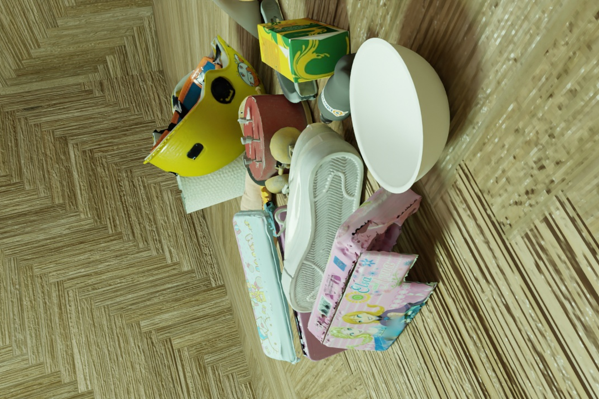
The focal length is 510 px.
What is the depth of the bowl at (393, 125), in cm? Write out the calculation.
Edges: (383, 39), (398, 193)
Real size ≈ 11.2 cm
Size in pixels = √((398 - 383)² + (193 - 39)²) = 155 px
Distance = focal length × real size / size in pixels = 510 × 11.2 / 155 = 36.9 cm
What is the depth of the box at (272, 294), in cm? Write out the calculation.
Edges: (242, 211), (313, 360)
Real size ≈ 22.0 cm
Size in pixels = √((313 - 242)² + (360 - 211)²) = 165 px
Distance = focal length × real size / size in pixels = 510 × 22.0 / 165 = 68.0 cm
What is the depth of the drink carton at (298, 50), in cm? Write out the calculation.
Edges: (260, 50), (350, 50)
Real size ≈ 9.4 cm
Size in pixels = 350 - 260 = 90 px
Distance = focal length × real size / size in pixels = 510 × 9.4 / 90 = 53.3 cm
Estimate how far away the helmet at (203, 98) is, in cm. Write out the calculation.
Edges: (224, 40), (163, 170)
Real size ≈ 23.1 cm
Size in pixels = √((224 - 163)² + (170 - 40)²) = 144 px
Distance = focal length × real size / size in pixels = 510 × 23.1 / 144 = 81.8 cm
